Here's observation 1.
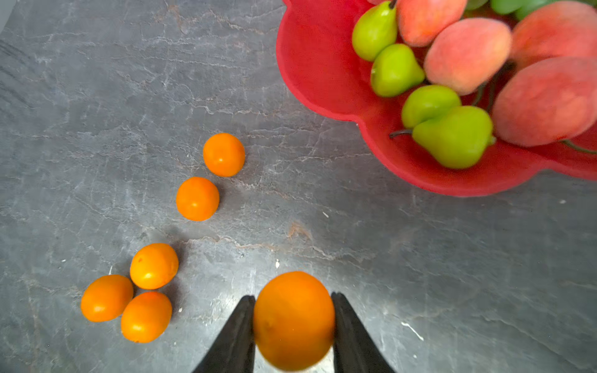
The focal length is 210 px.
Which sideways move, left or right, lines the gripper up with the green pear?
right
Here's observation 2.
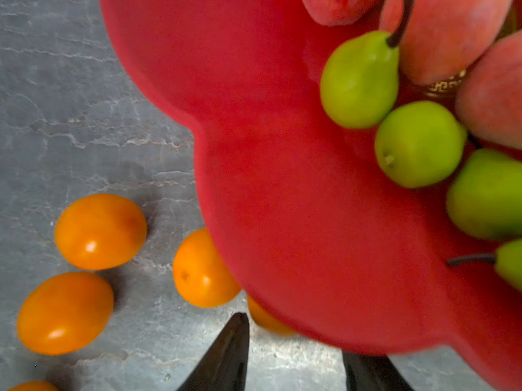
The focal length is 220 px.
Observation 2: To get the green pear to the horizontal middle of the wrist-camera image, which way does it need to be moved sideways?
left
